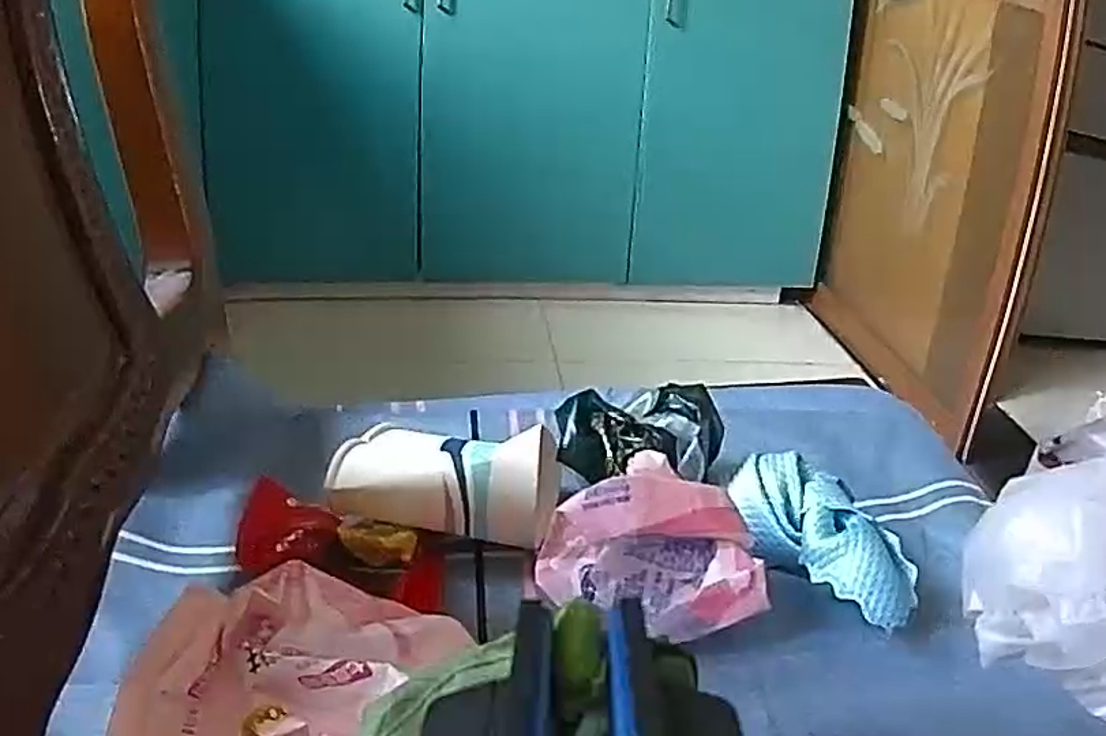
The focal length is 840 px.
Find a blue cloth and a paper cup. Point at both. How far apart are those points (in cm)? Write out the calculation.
Blue cloth: pixel (801, 515), depth ≈ 34.9 cm
Paper cup: pixel (490, 491), depth ≈ 33.8 cm
Offset in the image plane ≈ 13.1 cm
Depth offset = 34.9 − 33.8 = 1.1 cm
Total distance = √(offset in the image plane² + depth offset²) = √(13.1² + 1.1²) = 13.1 cm
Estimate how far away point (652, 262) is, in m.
1.712
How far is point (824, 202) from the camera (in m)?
1.696
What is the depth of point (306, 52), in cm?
138.0
